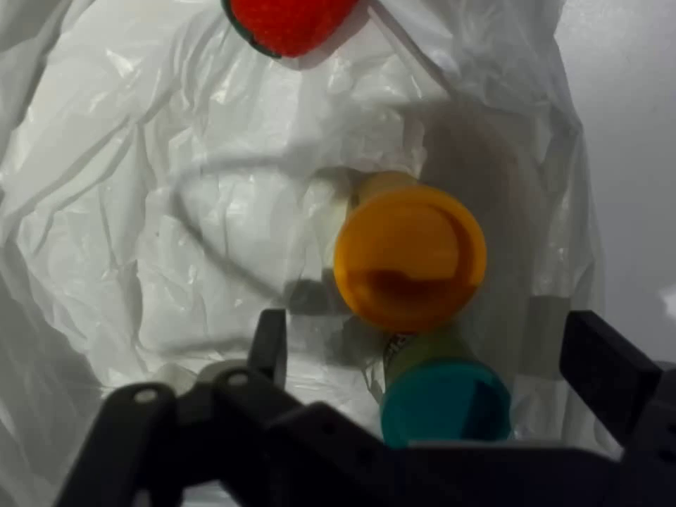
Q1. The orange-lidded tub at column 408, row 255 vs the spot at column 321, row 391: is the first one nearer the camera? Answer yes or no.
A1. yes

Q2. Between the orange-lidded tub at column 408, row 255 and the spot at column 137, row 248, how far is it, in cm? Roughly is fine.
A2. around 12 cm

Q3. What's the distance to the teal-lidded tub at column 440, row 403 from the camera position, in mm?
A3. around 205 mm

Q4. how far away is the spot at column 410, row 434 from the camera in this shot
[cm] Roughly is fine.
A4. around 21 cm

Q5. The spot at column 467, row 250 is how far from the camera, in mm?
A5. around 177 mm

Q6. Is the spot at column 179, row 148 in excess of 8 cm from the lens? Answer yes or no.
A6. yes

